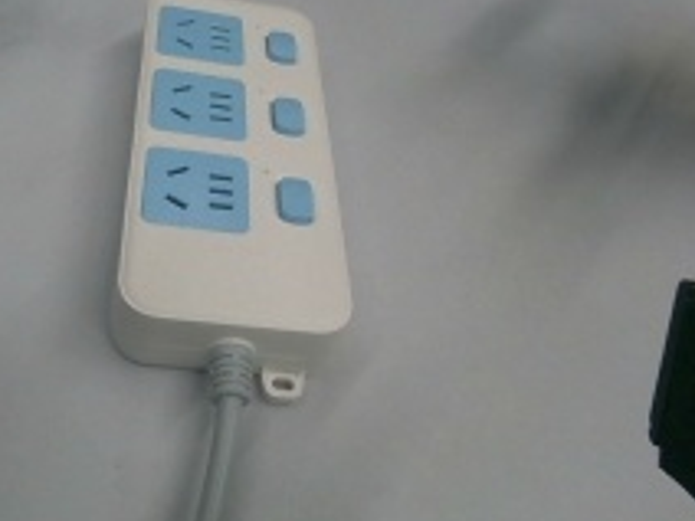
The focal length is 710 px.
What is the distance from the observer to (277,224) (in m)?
0.23

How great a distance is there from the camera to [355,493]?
21.1cm

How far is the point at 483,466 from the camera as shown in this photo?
9.10 inches

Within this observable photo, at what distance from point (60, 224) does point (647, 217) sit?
25.2 cm

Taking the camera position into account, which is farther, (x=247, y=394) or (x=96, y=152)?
(x=96, y=152)

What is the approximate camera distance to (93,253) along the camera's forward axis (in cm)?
23.3

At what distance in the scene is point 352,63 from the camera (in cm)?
34.7

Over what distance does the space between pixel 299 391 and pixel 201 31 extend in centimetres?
15.2

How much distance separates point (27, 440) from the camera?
0.618 ft

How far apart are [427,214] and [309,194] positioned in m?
0.07

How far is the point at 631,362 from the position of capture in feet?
0.92

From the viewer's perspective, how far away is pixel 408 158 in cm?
31.5

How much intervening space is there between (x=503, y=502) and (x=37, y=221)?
17.7 cm

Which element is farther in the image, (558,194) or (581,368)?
(558,194)

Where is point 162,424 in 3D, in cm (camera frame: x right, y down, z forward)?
(-5.5, 4.8, 20.4)

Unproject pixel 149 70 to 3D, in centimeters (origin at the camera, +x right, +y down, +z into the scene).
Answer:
(-7.4, -7.1, 25.7)

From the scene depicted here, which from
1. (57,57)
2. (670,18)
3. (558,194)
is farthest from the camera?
(670,18)
